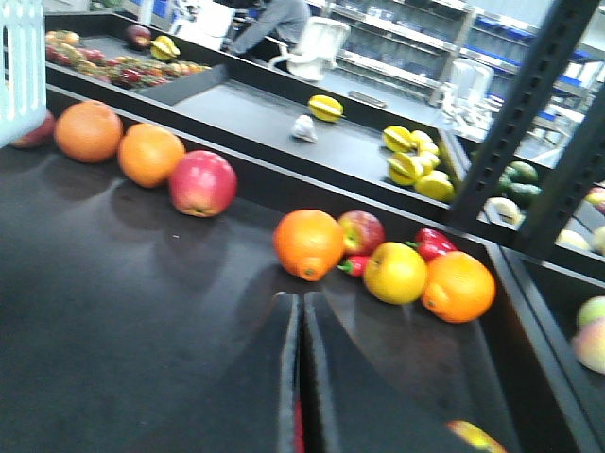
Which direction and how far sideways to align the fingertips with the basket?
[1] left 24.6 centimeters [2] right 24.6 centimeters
1
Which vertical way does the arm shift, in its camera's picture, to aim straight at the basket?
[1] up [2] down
1
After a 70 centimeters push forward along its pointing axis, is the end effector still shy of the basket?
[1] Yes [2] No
2
